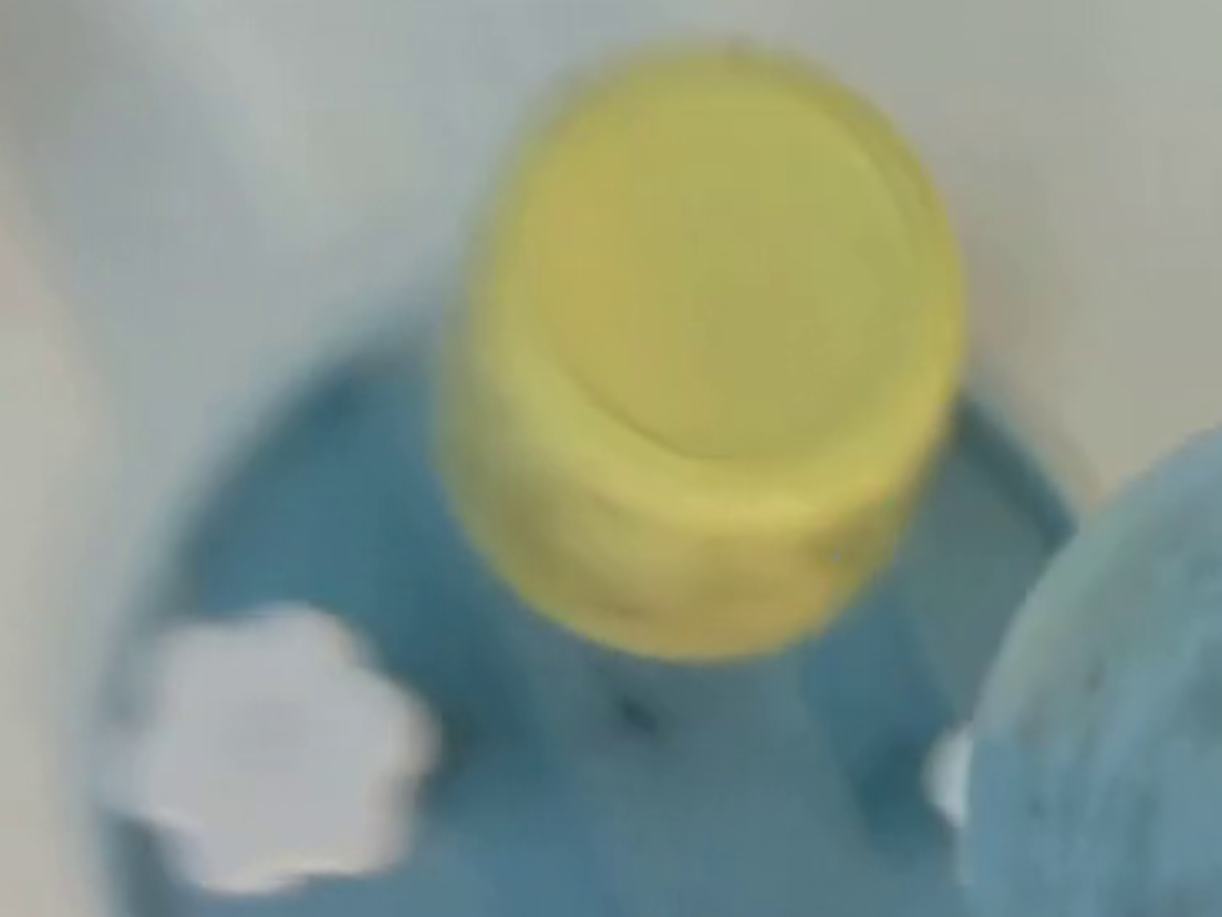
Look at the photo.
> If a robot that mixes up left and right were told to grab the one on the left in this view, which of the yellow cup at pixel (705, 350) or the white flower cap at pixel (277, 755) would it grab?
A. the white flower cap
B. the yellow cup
B
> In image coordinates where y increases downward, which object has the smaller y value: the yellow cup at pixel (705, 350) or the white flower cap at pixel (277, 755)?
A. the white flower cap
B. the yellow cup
B
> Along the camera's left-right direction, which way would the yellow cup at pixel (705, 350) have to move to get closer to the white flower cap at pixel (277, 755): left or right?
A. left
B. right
A
